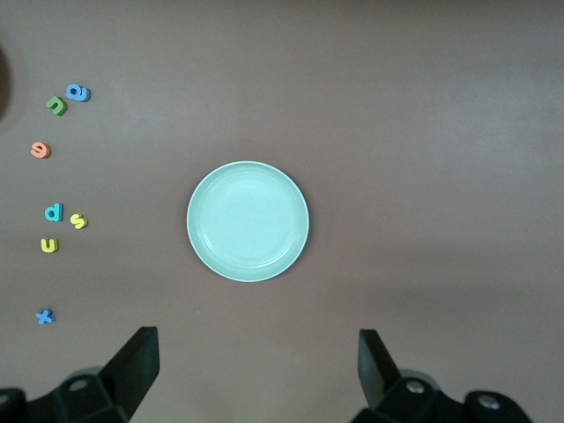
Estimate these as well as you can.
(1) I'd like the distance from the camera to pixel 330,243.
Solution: about 57.9 cm
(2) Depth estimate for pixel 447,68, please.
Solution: about 53.3 cm
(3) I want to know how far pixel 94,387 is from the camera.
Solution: about 10.5 cm
